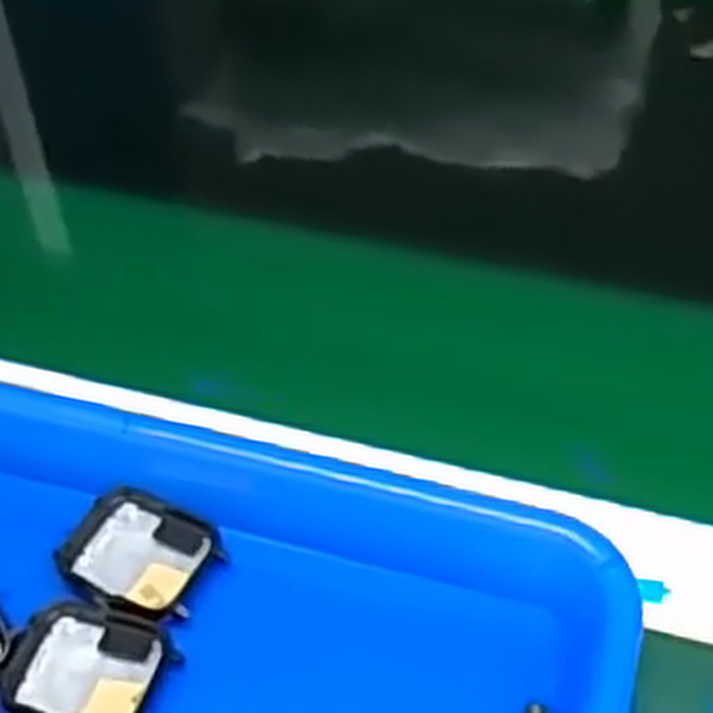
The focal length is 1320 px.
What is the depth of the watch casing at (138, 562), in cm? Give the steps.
Endpoints: (84, 516), (191, 587)
Real size ≈ 4.0 cm
Size in pixels = √((191 - 84)² + (587 - 516)²) = 128 px
Depth = focal length × real size / size in pixels = 1320 × 4.0 / 128 = 41.2 cm
